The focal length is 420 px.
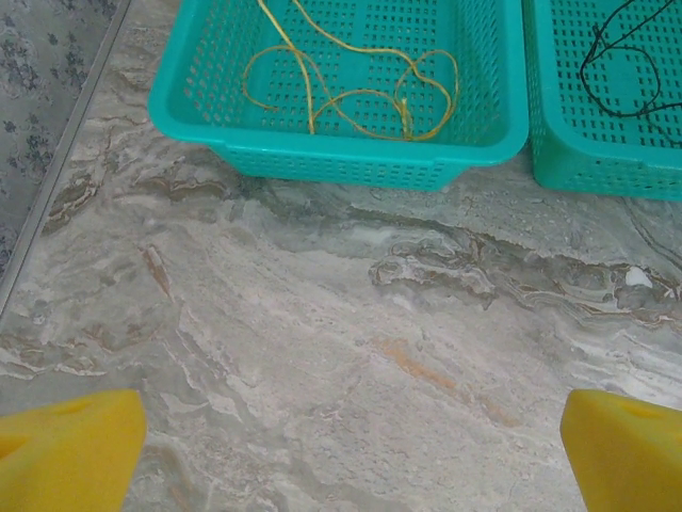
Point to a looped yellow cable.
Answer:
(352,98)

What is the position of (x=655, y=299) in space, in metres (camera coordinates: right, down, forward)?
(0.256, 0.035, 0.342)

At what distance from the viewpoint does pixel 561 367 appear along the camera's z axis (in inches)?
12.71

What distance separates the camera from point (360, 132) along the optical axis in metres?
0.402

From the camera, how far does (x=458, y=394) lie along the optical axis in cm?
31.7

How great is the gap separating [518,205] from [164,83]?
305mm

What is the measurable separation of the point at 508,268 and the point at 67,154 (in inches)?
16.76

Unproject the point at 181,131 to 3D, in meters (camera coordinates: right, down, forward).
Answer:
(-0.111, -0.084, 0.281)

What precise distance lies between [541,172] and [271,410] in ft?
0.977

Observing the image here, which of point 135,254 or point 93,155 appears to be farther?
point 93,155

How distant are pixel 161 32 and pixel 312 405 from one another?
1.407 ft

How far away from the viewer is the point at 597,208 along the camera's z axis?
0.373 metres

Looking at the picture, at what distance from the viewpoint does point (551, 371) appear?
32.2cm

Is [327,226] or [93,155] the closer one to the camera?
[327,226]

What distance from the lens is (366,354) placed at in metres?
0.328

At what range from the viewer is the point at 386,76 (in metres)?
0.426

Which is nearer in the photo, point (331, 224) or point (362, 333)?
point (362, 333)

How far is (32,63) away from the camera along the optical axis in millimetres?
421
